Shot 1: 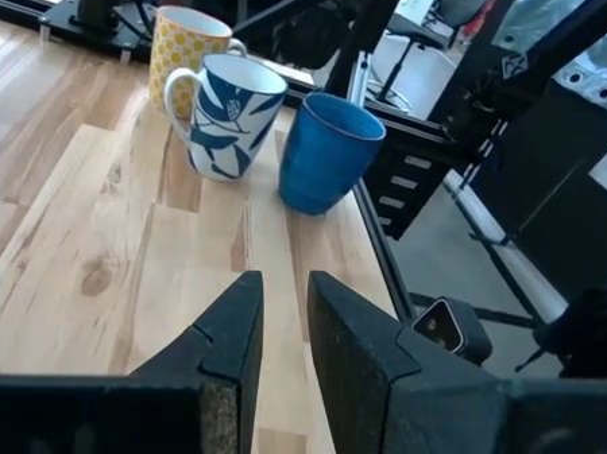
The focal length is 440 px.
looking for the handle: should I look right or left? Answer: left
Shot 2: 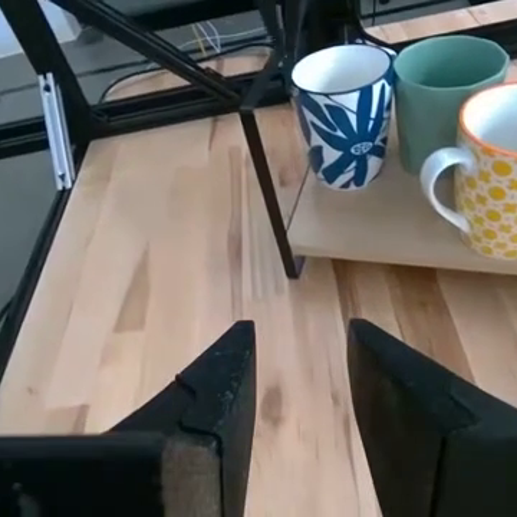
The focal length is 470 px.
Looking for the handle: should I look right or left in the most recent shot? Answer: right
